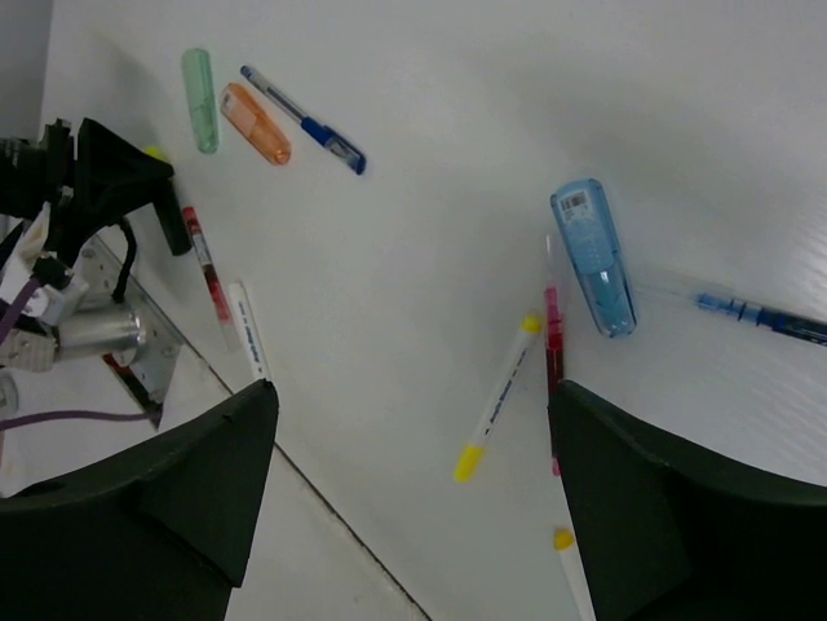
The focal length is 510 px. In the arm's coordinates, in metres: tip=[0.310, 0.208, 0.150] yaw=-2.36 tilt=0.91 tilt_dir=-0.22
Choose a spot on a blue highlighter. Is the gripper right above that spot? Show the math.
Blue highlighter: at (596, 259)
Where the gripper would land: (583, 322)
Error right in the image ≈ 0.008 m
Error up in the image ≈ 0.035 m
Image right, in the arm's axes = (cos(yaw), sin(yaw)) = (cos(-2.36), sin(-2.36)) = (-0.710, -0.704)
Image up, in the arm's axes = (-sin(yaw), cos(yaw)) = (0.704, -0.710)
Move = error right × image right + error up × image up = 0.008 × (-0.710, -0.704) + 0.035 × (0.704, -0.710) = (0.019, -0.030) m
Goal = tip + move = (0.310, 0.208) + (0.019, -0.030) = (0.329, 0.178) m
Length of the move = √(0.019² + (-0.030)²) = 0.036 m
Lined up (within 0.02 m)? 0.036 ≥ 0.02, so no
